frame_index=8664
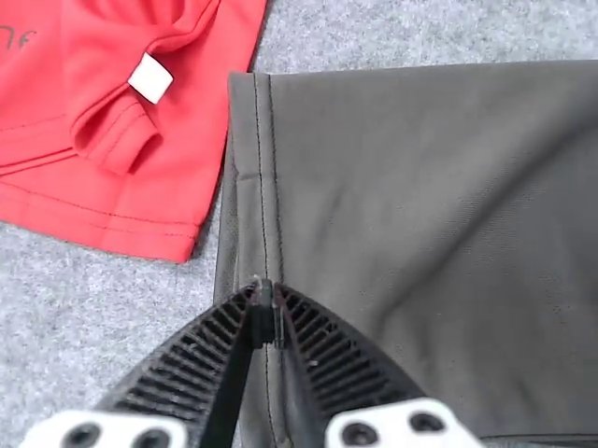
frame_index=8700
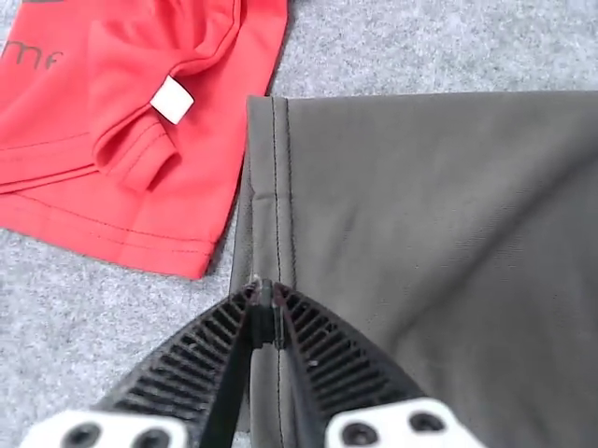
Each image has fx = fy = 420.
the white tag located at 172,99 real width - 16 mm
